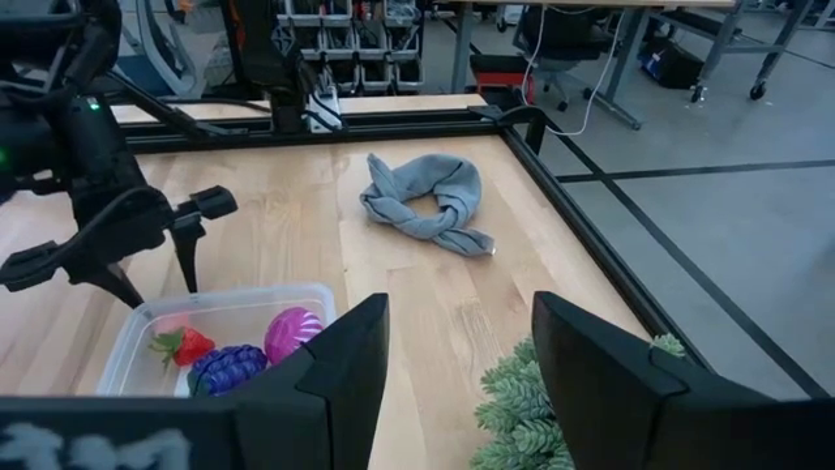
| the red strawberry at (184, 345) distance along gripper axis | 8.3 inches |
| fingertips to the pink round fruit at (294, 328) along approach axis | 8.3 inches |
| TCP approach distance the spiky green plant | 3.3 inches |
| left or right from the fingertips to the pink round fruit at (294, 328) | left |
